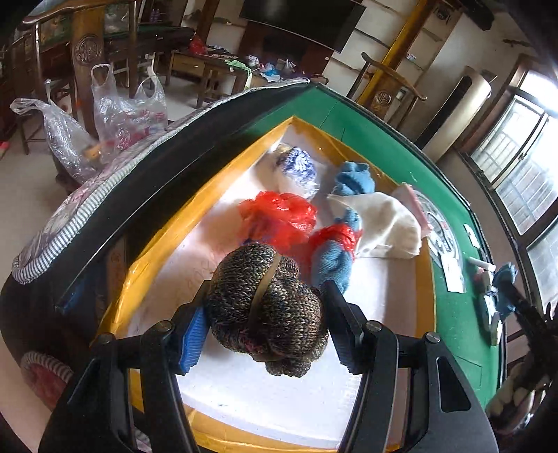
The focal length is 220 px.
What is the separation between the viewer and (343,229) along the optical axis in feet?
0.534

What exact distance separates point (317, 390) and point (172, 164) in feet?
0.736

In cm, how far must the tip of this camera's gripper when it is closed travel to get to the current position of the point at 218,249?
4.7

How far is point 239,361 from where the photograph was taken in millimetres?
116

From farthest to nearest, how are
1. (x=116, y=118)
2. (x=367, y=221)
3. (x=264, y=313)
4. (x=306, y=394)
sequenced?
(x=116, y=118), (x=367, y=221), (x=306, y=394), (x=264, y=313)

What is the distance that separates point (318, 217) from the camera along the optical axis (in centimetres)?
20.9

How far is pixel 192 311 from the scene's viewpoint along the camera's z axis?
0.278ft

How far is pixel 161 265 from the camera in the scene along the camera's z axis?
0.414 ft

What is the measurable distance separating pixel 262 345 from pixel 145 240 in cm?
11.4

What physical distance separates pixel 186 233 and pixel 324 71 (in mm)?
2514

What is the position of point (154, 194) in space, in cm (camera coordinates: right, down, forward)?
(-9.4, -2.9, 15.8)

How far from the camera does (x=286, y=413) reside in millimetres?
104

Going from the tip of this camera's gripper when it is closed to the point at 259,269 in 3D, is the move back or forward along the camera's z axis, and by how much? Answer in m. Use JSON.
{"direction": "back", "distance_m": 0.032}

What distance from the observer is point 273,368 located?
3.37 inches

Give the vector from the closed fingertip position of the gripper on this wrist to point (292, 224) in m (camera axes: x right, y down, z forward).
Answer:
(0.017, -0.038, 0.019)

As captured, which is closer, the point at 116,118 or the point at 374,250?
the point at 374,250

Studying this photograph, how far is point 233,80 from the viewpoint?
153.8 cm

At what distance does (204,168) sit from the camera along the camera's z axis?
0.198 m

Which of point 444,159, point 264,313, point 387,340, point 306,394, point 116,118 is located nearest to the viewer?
point 387,340

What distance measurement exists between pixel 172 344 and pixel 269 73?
2.436 m

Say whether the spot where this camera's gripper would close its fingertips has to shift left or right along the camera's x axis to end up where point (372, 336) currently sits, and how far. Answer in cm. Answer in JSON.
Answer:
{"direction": "right", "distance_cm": 3.9}

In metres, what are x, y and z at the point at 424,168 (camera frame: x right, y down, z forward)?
(0.516, -0.200, 0.555)

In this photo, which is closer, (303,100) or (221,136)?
(221,136)

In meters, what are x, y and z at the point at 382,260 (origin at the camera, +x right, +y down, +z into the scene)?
(0.127, 0.035, 0.216)

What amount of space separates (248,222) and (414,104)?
1.364 meters

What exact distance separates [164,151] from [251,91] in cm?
23.9

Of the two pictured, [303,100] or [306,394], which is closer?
[306,394]
